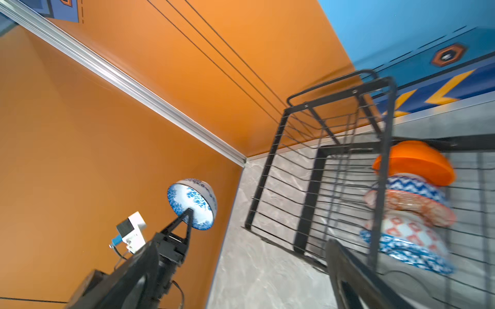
In this photo, with respect to the blue-white floral bowl at (189, 193), does the plain orange bowl at (415, 159) appear left or right? right
Which side of the black dish rack at (308, 205) is the blue-white floral bowl at (189, 193) on in the image, left or right? left
hey, quick one: if someone slid the black dish rack at (308, 205) over to the plain orange bowl at (415, 159), would it be getting closer to the camera or farther from it? closer
After the gripper moves 10 cm in its pointing direction, are the fingertips beyond the point level with the blue-white floral bowl at (189, 193)? Return a boolean. false
